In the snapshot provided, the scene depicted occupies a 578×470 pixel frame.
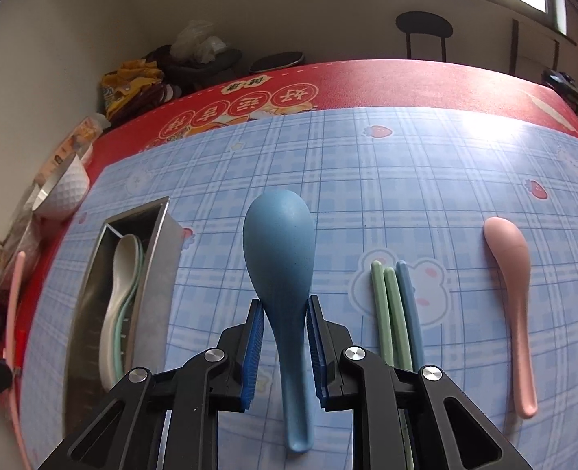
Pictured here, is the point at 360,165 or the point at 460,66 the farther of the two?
the point at 460,66

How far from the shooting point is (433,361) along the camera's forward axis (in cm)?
11.5

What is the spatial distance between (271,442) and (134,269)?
17.4 centimetres

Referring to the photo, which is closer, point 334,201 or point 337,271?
point 337,271

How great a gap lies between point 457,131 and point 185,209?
305 millimetres

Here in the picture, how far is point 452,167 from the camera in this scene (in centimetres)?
18.8

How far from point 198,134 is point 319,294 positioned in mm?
298

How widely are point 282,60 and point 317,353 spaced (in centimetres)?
108.2

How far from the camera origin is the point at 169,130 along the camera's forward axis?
385mm

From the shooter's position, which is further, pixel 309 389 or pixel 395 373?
pixel 309 389

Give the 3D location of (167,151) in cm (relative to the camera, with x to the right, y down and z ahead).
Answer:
(-18.1, -12.7, 33.2)

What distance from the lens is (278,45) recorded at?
892 millimetres

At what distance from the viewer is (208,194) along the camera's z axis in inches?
9.62

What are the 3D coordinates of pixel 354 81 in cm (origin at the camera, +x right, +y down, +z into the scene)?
(9.8, -23.2, 31.9)

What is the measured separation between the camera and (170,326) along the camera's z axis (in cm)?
17.1

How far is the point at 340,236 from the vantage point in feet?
0.587

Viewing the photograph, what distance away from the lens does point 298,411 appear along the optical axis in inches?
4.21
